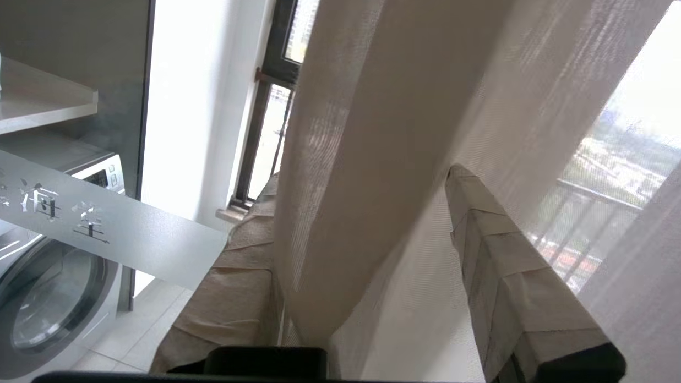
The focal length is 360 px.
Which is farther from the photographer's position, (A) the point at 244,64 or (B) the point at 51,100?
(A) the point at 244,64

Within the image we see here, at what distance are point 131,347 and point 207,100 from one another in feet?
3.621

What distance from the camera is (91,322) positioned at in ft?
4.226

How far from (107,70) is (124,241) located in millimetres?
1102

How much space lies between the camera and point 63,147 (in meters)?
1.102

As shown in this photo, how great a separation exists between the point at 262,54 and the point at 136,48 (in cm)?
70.6

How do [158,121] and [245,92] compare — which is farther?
[245,92]

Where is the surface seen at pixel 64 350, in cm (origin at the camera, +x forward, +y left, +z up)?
(119.6, 92.8, -53.3)

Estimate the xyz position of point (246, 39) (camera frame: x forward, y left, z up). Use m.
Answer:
(1.663, 0.439, 0.705)

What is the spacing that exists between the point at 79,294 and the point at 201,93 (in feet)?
2.946

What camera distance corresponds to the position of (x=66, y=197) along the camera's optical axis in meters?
0.295

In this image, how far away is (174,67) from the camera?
130.3 centimetres

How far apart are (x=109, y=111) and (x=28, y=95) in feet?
0.687

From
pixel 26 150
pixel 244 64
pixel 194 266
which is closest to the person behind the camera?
pixel 194 266

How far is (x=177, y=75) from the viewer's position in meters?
1.345

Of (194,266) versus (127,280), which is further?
(127,280)

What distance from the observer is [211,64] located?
1560 mm

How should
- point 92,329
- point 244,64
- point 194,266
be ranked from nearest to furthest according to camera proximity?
point 194,266, point 92,329, point 244,64

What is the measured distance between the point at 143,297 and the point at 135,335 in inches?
8.06

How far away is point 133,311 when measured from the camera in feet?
5.258

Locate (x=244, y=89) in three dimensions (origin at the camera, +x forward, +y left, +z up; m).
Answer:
(1.745, 0.471, 0.497)

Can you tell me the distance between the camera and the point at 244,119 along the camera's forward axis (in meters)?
1.805

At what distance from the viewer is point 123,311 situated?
156.1 centimetres
